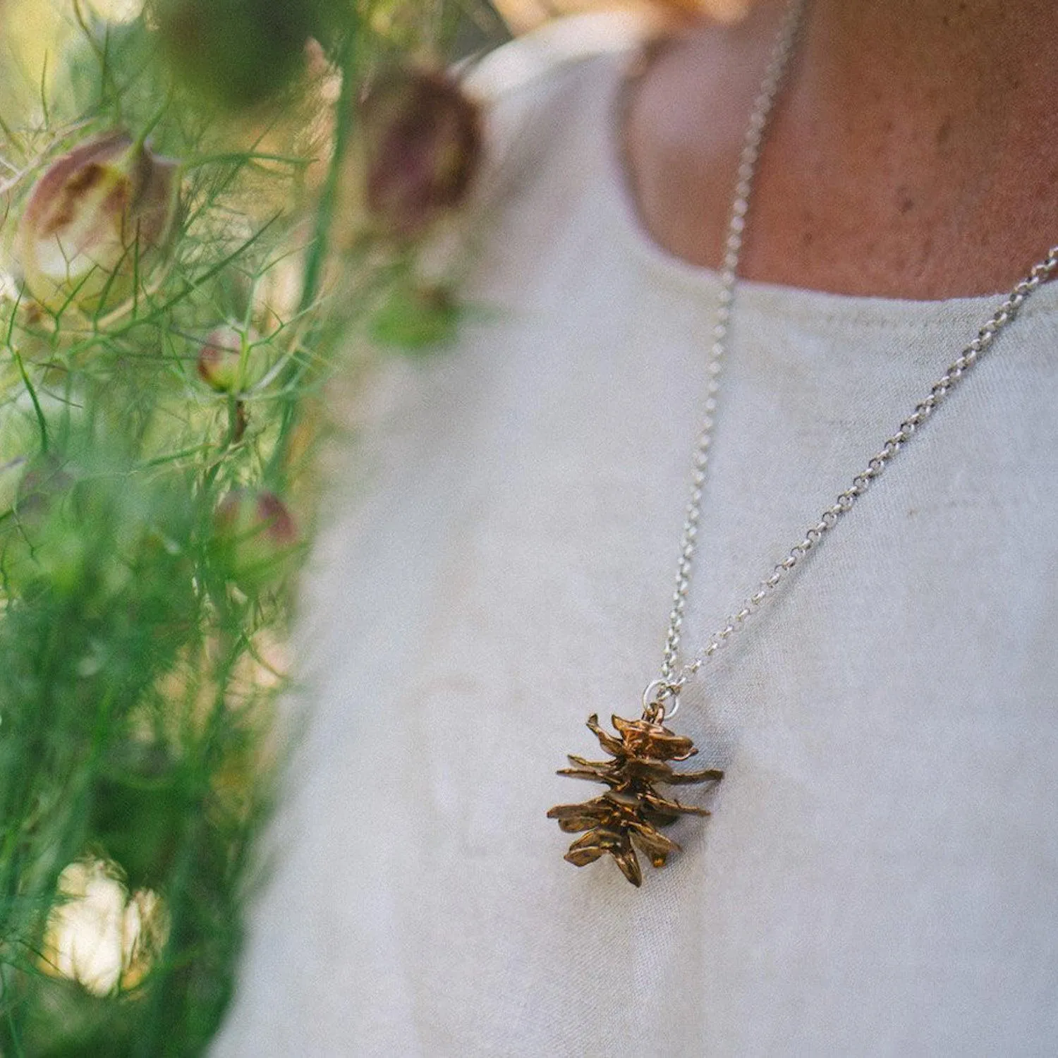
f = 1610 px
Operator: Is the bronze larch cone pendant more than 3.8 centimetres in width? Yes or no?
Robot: No.
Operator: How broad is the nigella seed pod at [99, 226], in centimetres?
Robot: 2.1 centimetres
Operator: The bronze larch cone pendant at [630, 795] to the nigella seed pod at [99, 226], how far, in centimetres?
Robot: About 11.0 centimetres, straight-line.
